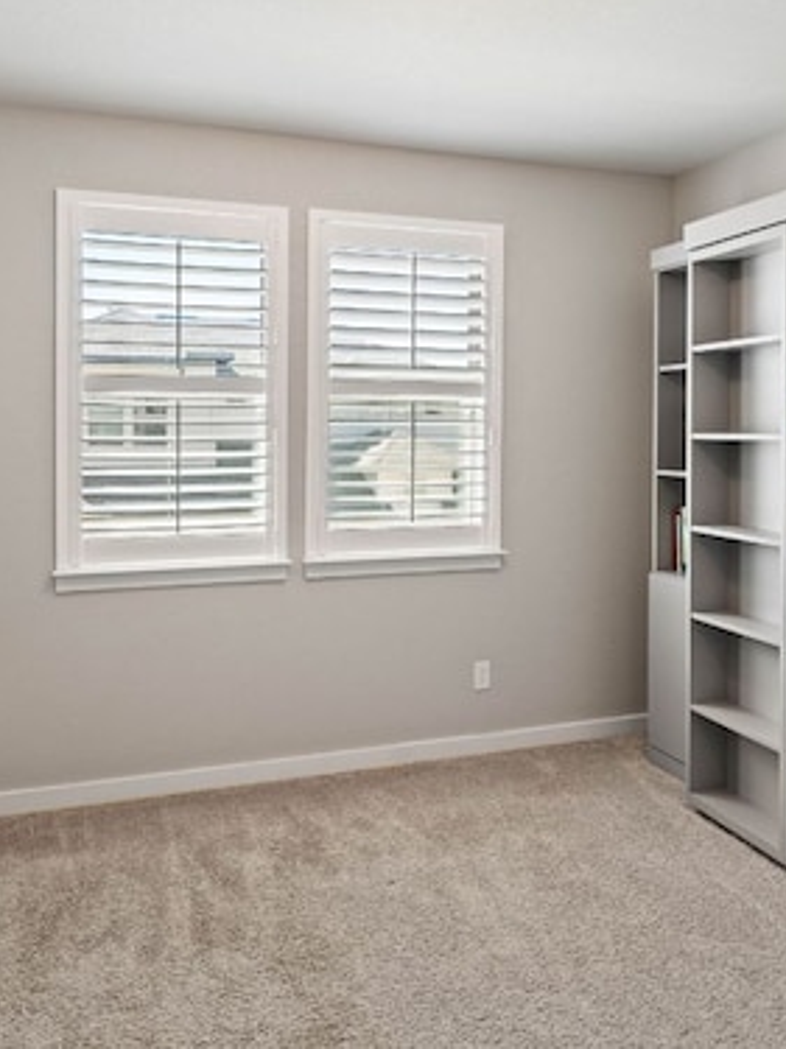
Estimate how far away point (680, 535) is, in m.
3.590
